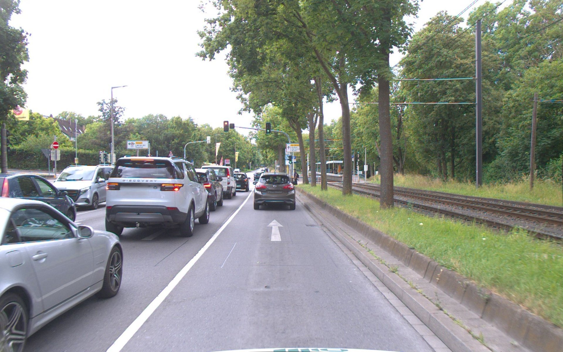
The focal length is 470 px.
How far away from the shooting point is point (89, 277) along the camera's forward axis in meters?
5.05

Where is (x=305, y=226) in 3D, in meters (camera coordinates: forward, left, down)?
(13.83, -0.58, 1.48)

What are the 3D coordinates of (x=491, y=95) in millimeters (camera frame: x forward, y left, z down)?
(36729, -15912, -5757)

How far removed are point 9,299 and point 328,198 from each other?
56.3 feet

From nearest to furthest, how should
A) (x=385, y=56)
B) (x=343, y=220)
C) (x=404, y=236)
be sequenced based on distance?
(x=404, y=236) < (x=385, y=56) < (x=343, y=220)

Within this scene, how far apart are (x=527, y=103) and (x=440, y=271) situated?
27.1 metres

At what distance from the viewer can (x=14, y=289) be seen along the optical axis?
11.7 feet

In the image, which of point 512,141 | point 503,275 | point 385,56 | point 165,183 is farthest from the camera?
point 512,141

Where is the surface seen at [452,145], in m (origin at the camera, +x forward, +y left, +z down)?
(41.60, -14.57, -2.30)

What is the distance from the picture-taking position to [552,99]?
27.2m

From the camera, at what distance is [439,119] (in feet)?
128

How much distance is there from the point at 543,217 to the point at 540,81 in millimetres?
15702

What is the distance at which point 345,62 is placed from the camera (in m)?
13.0

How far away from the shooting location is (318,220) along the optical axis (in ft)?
51.0

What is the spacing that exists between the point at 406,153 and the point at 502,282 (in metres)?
58.7

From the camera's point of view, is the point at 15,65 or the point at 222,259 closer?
the point at 222,259

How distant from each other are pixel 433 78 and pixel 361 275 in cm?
3431

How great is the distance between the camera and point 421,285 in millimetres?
5801

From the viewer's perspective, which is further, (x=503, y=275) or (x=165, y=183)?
(x=165, y=183)

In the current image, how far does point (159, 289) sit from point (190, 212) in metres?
5.03

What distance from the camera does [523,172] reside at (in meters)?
29.7

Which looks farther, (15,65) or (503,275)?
(15,65)

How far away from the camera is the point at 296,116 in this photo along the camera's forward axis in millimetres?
38281
